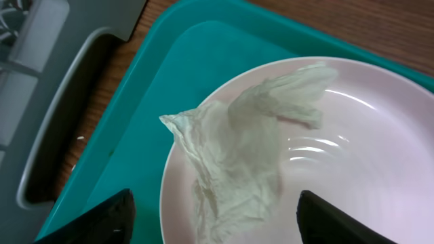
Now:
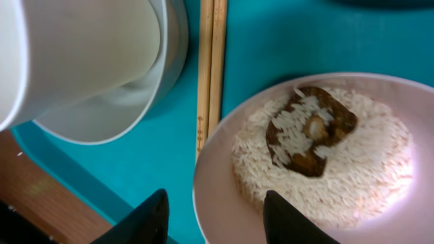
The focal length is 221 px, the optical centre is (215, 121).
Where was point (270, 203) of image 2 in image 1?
on the gripper
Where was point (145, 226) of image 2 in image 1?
on the gripper
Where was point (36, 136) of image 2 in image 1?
out of view
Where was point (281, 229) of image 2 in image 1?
on the gripper
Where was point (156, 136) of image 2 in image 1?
out of view
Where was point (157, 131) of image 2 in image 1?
out of view
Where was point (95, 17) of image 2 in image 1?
out of view
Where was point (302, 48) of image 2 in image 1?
out of view
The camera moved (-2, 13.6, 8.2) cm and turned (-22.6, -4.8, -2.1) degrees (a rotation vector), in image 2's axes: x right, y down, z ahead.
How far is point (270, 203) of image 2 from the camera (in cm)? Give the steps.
In image 1: it moves with the camera, so can't triangulate
Depth ~ 8.3 cm
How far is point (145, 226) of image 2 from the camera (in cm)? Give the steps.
In image 1: it moves with the camera, so can't triangulate
Depth ~ 6.7 cm
